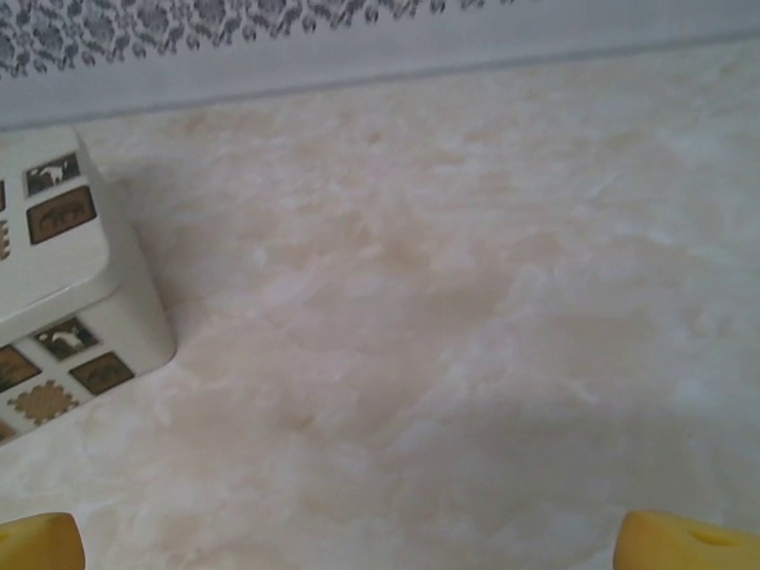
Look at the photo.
Left or right of the claw is the white box at column 35, row 315?
Answer: I'd say left.
Tell me the distance from the camera to the white box at column 35, row 315.
Answer: Roughly 27.2 centimetres.
